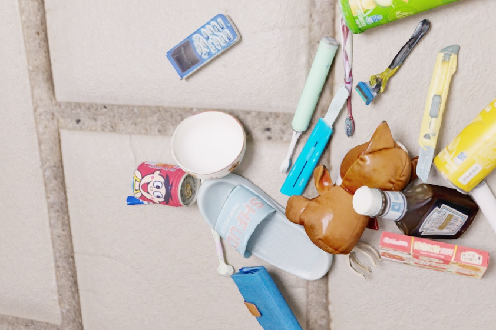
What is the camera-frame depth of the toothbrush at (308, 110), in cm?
81.2
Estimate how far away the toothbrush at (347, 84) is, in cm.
78.6
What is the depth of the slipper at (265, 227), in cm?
86.0
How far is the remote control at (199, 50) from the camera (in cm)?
82.9
